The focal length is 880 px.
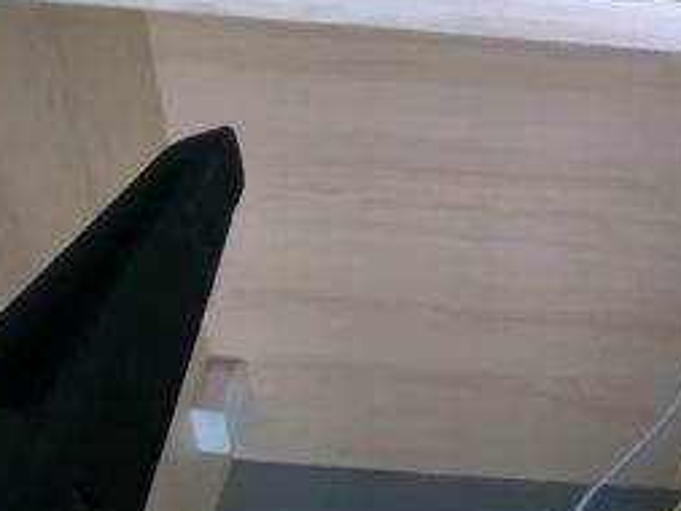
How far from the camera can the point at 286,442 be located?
1.240 m

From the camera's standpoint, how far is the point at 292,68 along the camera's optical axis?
0.852m

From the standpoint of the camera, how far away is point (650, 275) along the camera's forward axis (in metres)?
0.930

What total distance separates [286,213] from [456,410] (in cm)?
35.9

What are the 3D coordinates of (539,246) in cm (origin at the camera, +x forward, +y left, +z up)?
(93.3, -21.3, 0.8)

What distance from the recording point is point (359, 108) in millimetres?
866

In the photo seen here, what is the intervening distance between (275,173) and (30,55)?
1.019 feet

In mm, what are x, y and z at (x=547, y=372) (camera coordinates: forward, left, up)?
(1061, -251, -146)

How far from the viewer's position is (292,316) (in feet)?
3.538

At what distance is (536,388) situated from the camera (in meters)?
1.083

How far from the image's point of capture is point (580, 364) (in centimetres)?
104.0

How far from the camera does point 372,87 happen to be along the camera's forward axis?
2.778 ft

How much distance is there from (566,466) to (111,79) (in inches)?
30.03

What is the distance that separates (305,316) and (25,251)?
1.388ft

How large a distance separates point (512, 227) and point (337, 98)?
0.758 feet

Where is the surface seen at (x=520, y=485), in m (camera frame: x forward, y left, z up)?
(1.175, -0.240, -0.311)

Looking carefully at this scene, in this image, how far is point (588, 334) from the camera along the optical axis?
1007 millimetres
